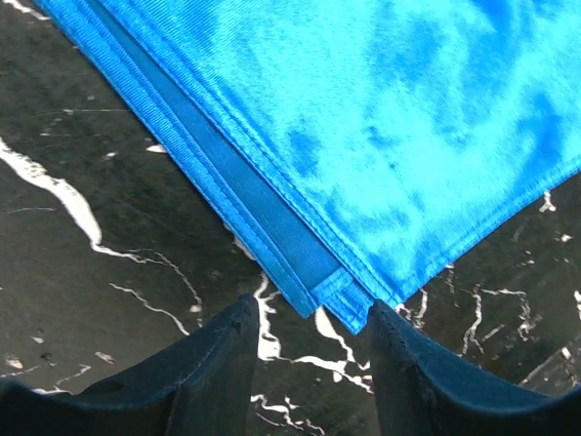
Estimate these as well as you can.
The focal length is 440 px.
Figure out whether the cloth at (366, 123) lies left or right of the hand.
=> To reach the cloth, the hand has to go right.
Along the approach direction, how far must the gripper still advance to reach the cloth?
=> Looking down the gripper's axis, the fingertips are behind the cloth by 5.5 cm.
